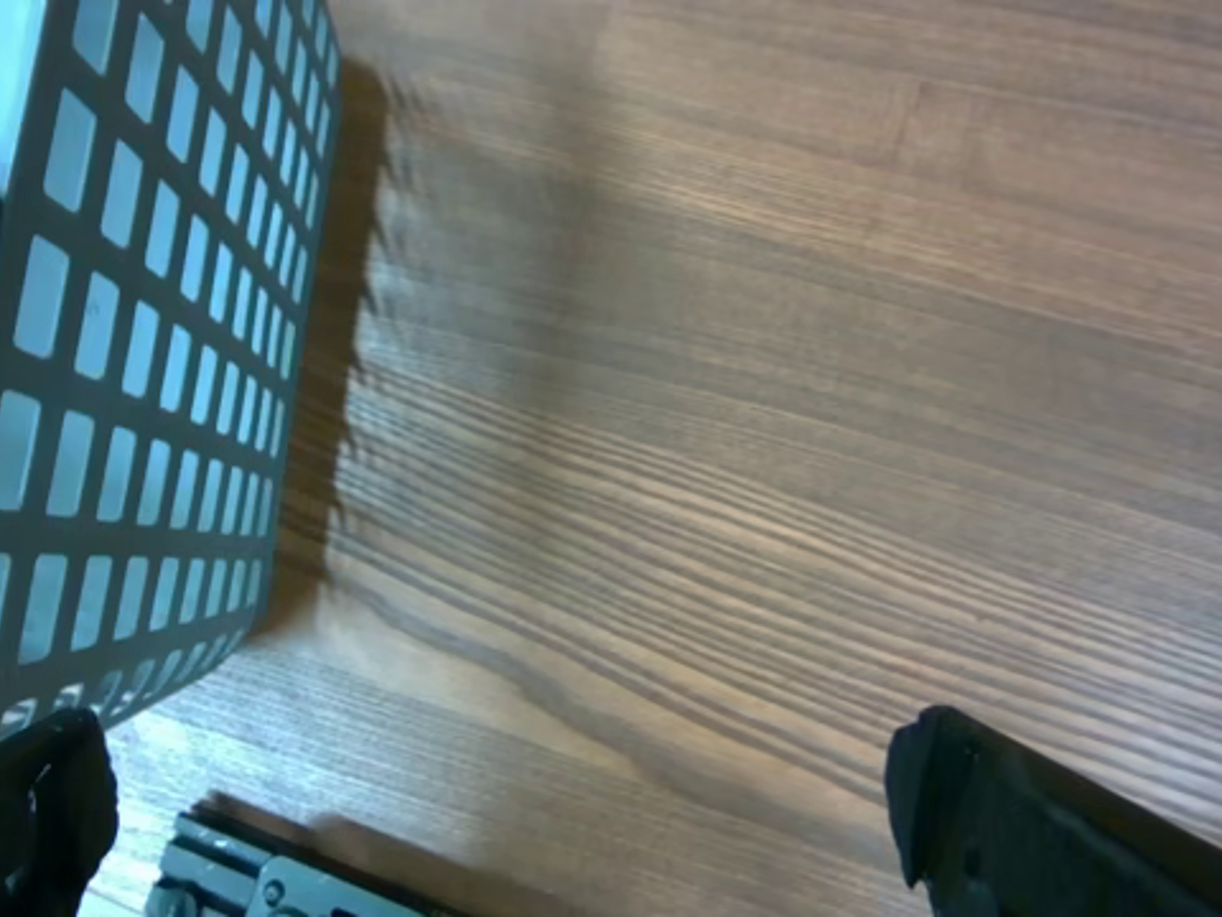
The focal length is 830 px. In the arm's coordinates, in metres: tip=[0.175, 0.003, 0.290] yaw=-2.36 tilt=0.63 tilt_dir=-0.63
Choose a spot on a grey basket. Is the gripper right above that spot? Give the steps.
Grey basket: at (39, 543)
Going straight down, the gripper lands at: (579, 635)
Gap right in the image ≈ -0.125 m
Gap up in the image ≈ 0.029 m
Image right, in the arm's axes = (cos(yaw), sin(yaw)) = (cos(-2.36), sin(-2.36)) = (-0.710, -0.704)
Image up, in the arm's axes = (-sin(yaw), cos(yaw)) = (0.704, -0.710)
Move = gap right * image right + gap up * image up = -0.125 * (-0.710, -0.704) + 0.029 * (0.704, -0.710) = (0.109, 0.067) m
Target = tip + move = (0.175, 0.003) + (0.109, 0.067) = (0.284, 0.070) m
Distance to move = sqrt(0.109^2 + 0.067^2) = 0.128 m
Lined up (within 0.02 m)? 0.128 >= 0.02, so no
